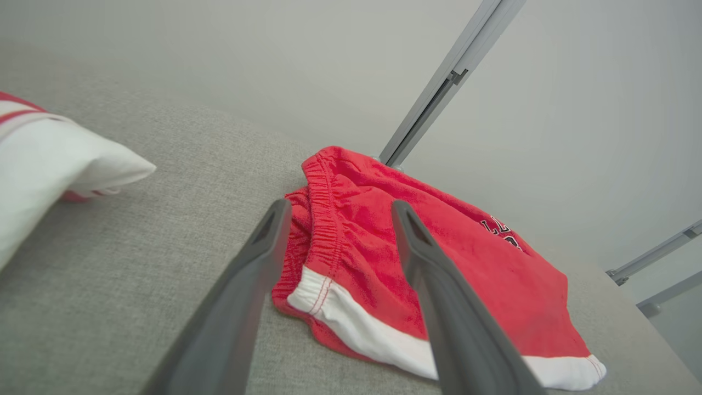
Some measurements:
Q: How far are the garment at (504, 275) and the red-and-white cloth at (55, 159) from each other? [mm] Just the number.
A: 294
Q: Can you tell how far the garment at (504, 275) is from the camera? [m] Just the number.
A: 0.226
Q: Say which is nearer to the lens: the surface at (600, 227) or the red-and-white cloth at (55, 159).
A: red-and-white cloth at (55, 159)
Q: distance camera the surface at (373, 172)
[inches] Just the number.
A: 9.3
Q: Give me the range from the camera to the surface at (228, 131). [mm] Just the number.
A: 276
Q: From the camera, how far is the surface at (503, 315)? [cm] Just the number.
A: 20.1
